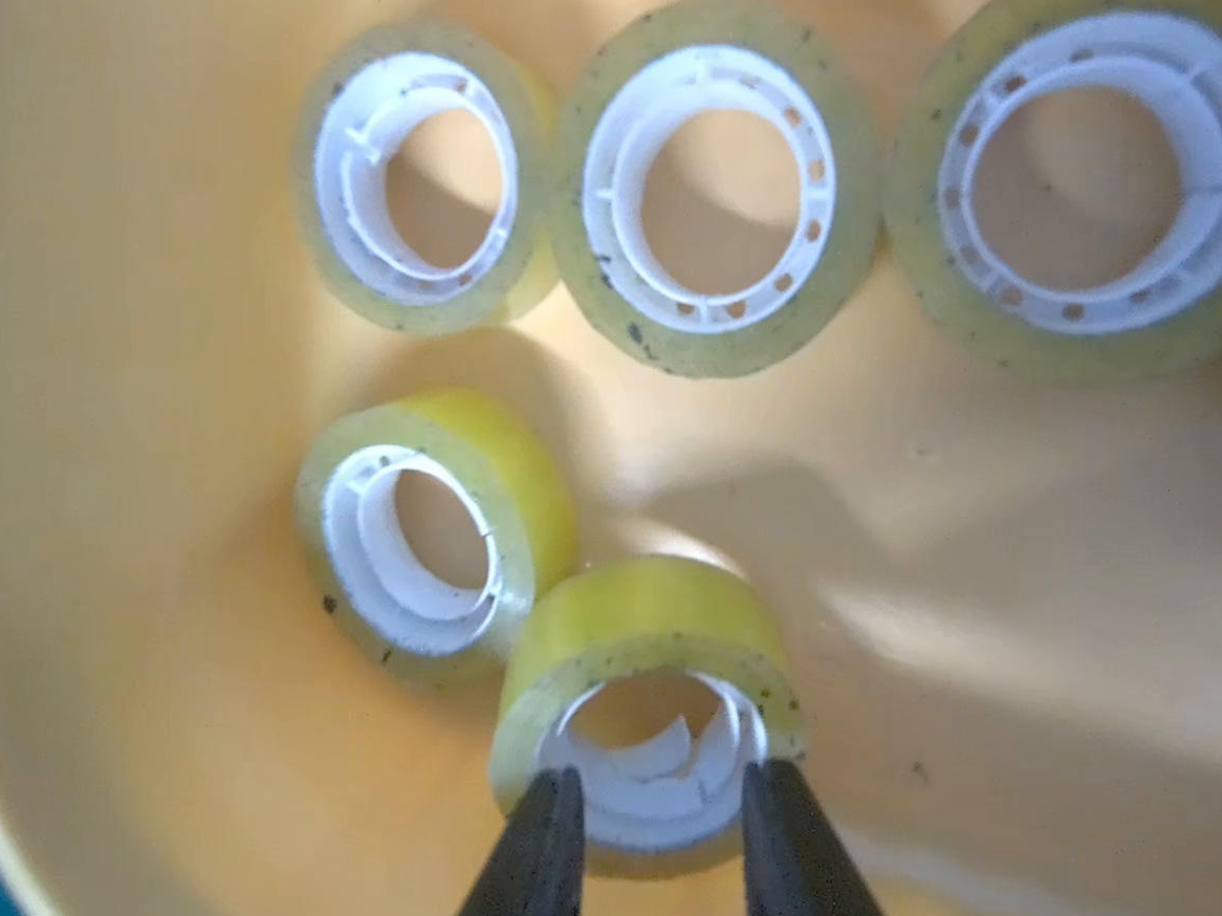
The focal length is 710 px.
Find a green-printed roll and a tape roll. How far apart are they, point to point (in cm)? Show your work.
Green-printed roll: at (716, 51), depth ≈ 8.8 cm
Tape roll: at (1184, 35), depth ≈ 7.6 cm
Gap in the image plane ≈ 5.0 cm
Depth gap = 8.8 - 7.6 = 1.2 cm
Straight-line distance = √(gap in the image plane² + depth gap²) = √(5.0² + 1.2²) = 5.1 cm
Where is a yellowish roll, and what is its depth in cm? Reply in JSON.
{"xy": [653, 615], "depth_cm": 9.3}
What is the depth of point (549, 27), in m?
0.107
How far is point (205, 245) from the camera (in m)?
0.097
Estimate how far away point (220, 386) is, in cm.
10.5
